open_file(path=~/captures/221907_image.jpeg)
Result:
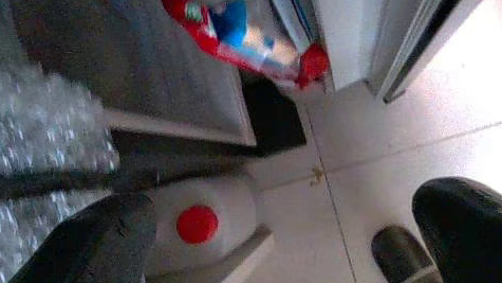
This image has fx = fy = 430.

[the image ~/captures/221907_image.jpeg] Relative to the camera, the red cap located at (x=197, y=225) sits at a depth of 499 mm.
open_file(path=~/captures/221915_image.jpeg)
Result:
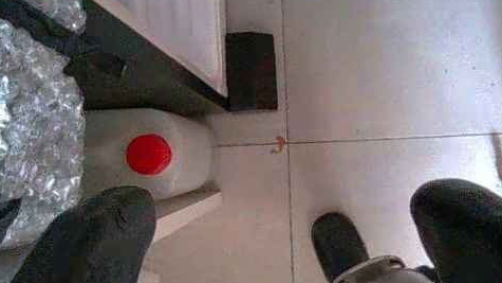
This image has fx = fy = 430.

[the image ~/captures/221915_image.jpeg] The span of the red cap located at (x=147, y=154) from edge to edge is 49 mm.
